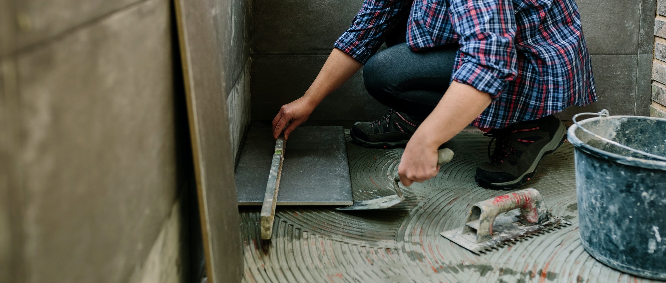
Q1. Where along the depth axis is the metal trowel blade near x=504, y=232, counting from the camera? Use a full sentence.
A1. Judging by eye, the metal trowel blade near x=504, y=232 is 1.40 meters from the camera.

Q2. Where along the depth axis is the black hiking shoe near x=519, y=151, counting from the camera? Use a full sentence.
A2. Judging by eye, the black hiking shoe near x=519, y=151 is 1.64 meters from the camera.

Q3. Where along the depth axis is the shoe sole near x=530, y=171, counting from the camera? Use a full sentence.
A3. Judging by eye, the shoe sole near x=530, y=171 is 1.63 meters from the camera.

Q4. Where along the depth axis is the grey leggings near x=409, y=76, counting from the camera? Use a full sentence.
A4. Judging by eye, the grey leggings near x=409, y=76 are 1.60 meters from the camera.

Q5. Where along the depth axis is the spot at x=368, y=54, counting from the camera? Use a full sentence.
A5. Judging by eye, the spot at x=368, y=54 is 1.67 meters from the camera.

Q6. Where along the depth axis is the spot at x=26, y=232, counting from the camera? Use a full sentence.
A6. Judging by eye, the spot at x=26, y=232 is 0.72 meters from the camera.

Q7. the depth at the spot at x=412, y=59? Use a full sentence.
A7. Looking through the camera, the spot at x=412, y=59 is about 1.60 meters away.

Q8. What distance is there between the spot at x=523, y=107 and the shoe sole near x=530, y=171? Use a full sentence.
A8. The straight-line distance between the spot at x=523, y=107 and the shoe sole near x=530, y=171 is 0.18 meters.

